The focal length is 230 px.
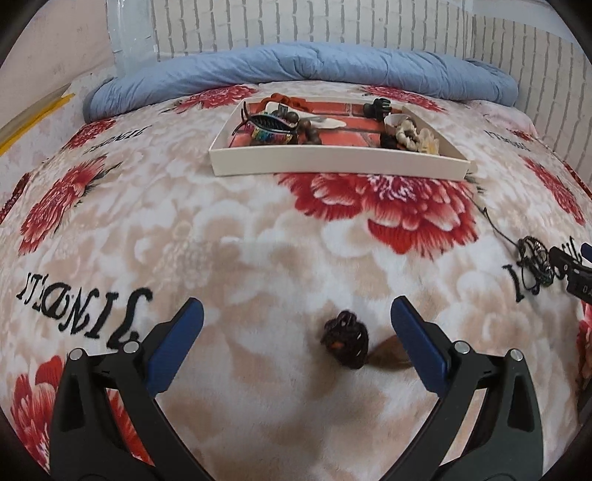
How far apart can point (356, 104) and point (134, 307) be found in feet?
1.556

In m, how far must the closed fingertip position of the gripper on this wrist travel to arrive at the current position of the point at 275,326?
0.026

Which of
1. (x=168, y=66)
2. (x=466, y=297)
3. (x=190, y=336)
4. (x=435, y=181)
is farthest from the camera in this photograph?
(x=168, y=66)

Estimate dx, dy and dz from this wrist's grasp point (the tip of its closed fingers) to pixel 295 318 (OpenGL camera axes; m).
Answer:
(0.000, -0.018, -0.010)

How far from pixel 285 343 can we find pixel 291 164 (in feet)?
0.588

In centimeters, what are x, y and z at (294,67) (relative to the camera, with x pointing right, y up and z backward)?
(-0.5, 56.5, -61.6)

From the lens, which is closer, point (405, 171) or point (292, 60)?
point (405, 171)

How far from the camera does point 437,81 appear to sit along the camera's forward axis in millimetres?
600

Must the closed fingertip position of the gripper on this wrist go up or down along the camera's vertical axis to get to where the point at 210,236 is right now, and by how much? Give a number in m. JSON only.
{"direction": "up", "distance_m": 0.034}

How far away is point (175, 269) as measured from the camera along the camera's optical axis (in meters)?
0.164

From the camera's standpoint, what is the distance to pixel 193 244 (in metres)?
0.182

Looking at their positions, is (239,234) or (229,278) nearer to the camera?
(229,278)

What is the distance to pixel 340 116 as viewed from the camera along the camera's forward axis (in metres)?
0.382

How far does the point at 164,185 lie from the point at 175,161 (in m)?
0.058

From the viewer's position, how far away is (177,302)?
0.144 metres

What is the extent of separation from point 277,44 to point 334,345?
94.1 cm

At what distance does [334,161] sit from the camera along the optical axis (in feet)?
0.769

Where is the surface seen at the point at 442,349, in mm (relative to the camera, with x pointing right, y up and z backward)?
(54, -42, -63)

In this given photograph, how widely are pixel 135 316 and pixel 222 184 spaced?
0.160 m

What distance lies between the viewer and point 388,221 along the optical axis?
0.200 metres

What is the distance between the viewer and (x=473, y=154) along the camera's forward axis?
31.5 cm

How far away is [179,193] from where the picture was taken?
225 millimetres

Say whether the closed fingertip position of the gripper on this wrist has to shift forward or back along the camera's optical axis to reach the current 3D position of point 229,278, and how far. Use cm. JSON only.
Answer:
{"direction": "forward", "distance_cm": 2.9}

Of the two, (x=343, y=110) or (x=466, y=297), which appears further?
(x=343, y=110)

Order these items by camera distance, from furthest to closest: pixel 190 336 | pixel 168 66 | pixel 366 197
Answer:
pixel 168 66 → pixel 366 197 → pixel 190 336

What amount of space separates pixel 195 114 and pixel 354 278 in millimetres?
497

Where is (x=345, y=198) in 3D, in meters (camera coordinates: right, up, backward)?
(0.049, 0.036, -0.222)
